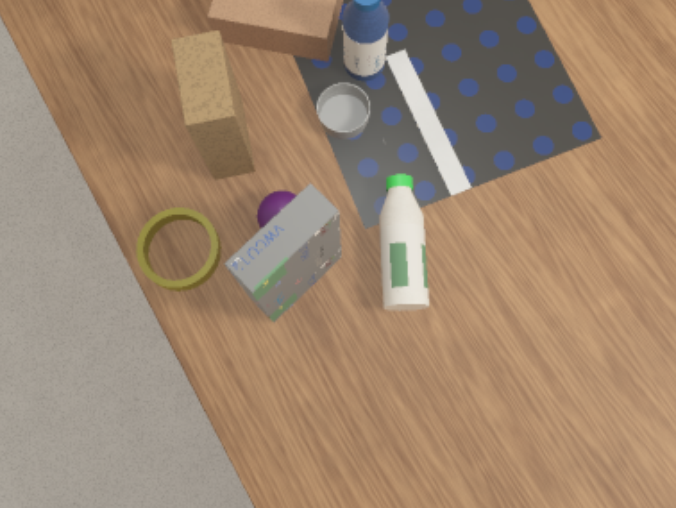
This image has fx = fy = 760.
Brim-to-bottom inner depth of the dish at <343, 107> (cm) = 2.6
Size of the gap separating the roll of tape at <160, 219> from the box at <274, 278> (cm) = 5.3
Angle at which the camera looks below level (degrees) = 77
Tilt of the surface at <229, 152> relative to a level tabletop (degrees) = 90
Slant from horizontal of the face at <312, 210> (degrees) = 0
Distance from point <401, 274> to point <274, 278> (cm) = 17.8
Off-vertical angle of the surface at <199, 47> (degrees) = 90
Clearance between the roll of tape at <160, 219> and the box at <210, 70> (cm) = 4.7
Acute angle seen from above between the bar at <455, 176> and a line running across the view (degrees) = 68
